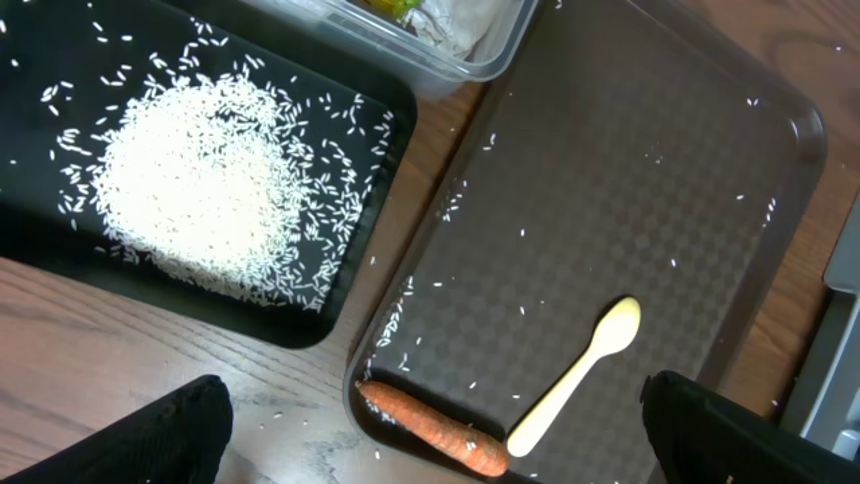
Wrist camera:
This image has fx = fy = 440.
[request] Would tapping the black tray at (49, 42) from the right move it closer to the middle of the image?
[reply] no
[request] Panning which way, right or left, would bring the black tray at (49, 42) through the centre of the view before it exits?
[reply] left
